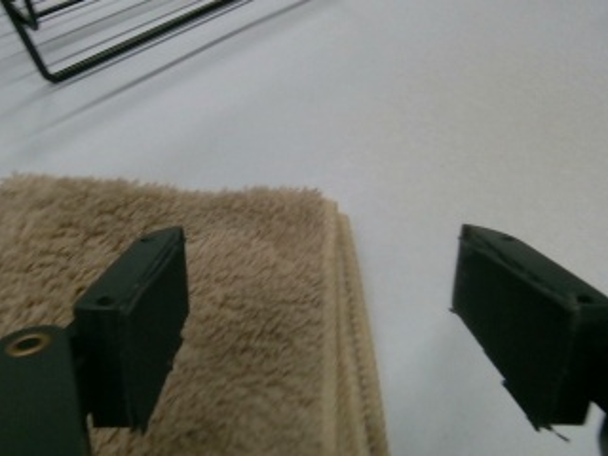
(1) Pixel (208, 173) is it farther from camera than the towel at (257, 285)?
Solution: Yes.
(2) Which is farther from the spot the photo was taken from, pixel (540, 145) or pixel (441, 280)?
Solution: Pixel (540, 145).
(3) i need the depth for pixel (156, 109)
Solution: 191 millimeters.
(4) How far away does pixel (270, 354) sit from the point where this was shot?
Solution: 126 millimeters.
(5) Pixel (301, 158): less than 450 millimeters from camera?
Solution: Yes.
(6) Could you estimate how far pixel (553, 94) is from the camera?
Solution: 229 millimeters.
